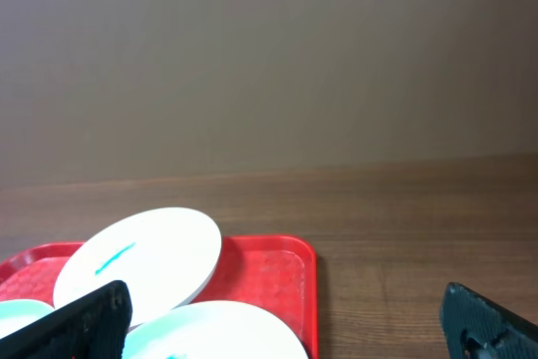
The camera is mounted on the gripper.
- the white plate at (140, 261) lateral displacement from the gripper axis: Left 18.2 centimetres
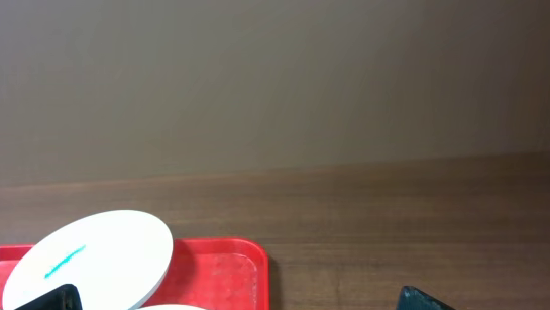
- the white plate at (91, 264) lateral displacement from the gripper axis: Left 18.3 centimetres
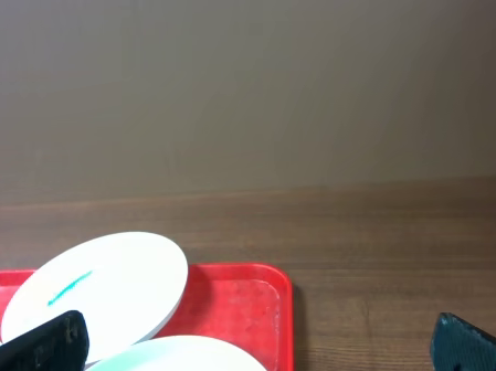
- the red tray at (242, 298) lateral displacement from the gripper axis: Left 2.0 centimetres
